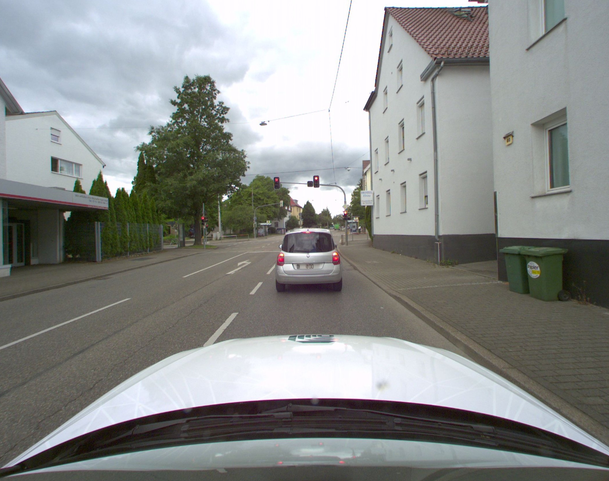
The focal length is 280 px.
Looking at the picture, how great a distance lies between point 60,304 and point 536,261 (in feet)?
32.9

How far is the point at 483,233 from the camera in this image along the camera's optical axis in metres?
9.76

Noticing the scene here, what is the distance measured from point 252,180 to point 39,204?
6362 cm

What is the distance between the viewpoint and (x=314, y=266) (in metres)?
6.67

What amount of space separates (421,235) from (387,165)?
230 inches

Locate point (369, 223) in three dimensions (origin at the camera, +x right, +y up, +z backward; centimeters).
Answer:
(464, 123, -1979)

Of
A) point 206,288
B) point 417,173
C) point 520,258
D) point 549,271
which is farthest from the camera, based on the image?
point 417,173

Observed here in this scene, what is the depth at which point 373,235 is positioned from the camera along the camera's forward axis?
63.1 ft

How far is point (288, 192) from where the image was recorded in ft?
239

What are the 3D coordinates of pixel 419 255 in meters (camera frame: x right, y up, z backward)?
(4.88, -0.62, -11.82)

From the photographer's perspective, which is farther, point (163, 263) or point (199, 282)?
point (163, 263)

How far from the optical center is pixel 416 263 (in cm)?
1061

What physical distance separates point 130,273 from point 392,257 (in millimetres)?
11394

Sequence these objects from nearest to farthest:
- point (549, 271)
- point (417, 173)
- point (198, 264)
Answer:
1. point (549, 271)
2. point (417, 173)
3. point (198, 264)

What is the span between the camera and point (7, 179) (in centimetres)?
1044

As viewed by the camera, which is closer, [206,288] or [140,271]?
[206,288]

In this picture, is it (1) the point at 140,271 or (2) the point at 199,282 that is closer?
(2) the point at 199,282

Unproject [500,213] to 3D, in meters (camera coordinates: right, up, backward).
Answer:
(4.74, 0.66, -6.69)

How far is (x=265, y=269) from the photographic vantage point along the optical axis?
1096 centimetres

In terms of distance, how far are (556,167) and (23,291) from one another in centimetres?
1385

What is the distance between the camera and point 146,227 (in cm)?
1988

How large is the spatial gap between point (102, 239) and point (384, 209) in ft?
52.2

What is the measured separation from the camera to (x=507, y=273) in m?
5.84
